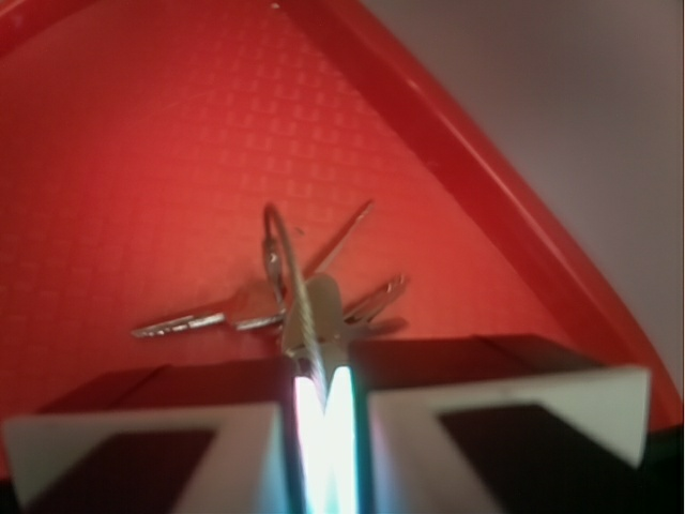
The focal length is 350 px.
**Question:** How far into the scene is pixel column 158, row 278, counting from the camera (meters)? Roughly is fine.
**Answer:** 0.11 m.

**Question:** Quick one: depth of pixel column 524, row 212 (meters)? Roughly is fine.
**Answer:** 0.13 m.

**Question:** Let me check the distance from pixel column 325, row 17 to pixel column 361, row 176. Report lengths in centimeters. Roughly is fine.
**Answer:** 7 cm.

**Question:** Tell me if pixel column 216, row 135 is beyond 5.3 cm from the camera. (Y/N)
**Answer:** Y.

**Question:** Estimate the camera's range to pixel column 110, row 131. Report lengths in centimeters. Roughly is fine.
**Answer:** 12 cm.

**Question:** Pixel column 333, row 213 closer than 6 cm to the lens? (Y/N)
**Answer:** N.

